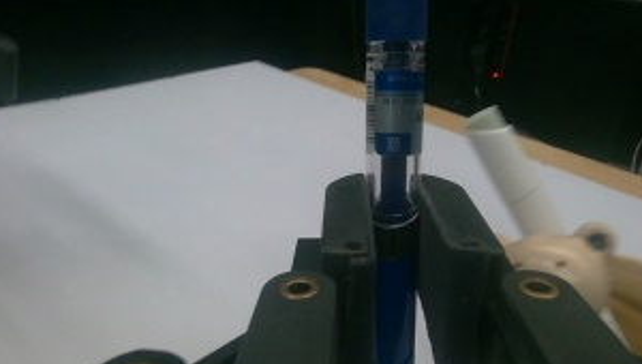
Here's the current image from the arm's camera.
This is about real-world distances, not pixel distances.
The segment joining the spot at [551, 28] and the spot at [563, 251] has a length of 188.3 cm.
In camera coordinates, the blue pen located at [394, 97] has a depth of 8.1 cm.
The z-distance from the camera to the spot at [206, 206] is 31.5 cm.
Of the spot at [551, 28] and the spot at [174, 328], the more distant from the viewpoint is the spot at [551, 28].
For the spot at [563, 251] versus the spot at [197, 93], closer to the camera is the spot at [563, 251].
